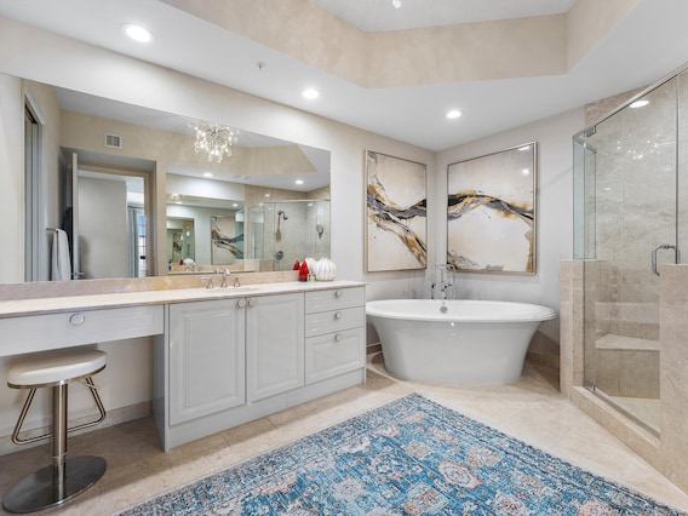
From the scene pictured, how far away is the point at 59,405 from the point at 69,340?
332 millimetres

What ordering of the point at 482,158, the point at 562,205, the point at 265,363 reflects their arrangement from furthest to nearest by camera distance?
the point at 482,158, the point at 562,205, the point at 265,363

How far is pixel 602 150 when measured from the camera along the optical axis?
2.55 meters

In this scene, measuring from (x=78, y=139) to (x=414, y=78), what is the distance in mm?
2362

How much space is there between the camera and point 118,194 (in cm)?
216

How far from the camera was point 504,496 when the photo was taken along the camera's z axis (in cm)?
150

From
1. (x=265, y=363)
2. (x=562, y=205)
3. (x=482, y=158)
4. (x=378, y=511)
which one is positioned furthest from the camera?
(x=482, y=158)

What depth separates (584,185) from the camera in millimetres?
2711

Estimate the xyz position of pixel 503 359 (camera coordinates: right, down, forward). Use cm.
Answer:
(134, 85, 273)

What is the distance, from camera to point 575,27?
2206 millimetres

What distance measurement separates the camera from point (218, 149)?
2.55 m

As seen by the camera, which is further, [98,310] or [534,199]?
[534,199]

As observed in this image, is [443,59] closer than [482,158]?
Yes

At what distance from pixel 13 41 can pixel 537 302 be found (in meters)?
4.36

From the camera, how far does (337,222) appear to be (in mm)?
3247

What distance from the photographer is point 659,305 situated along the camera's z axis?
70.5 inches

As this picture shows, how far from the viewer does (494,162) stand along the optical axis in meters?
3.53

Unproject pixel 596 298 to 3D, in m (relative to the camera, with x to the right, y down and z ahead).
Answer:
(1.93, 0.31, 2.47)

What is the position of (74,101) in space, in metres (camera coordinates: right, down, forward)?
(-1.65, -0.96, 2.00)

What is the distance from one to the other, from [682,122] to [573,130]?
791mm

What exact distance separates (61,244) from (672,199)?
13.0 ft

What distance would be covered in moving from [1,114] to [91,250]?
32.8 inches
